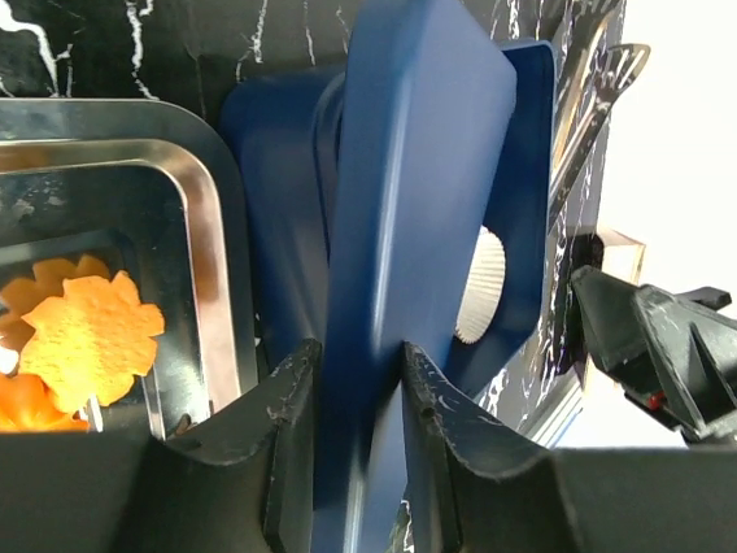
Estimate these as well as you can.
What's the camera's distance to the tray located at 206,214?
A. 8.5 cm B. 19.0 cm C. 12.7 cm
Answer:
B
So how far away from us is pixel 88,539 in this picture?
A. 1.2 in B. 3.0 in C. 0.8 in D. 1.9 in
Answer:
A
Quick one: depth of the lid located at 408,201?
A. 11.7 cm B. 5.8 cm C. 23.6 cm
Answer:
A
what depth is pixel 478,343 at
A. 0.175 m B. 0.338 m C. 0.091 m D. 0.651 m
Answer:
B
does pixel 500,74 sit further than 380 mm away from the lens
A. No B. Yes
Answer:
A
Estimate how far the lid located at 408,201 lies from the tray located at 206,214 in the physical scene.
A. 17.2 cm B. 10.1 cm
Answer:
B
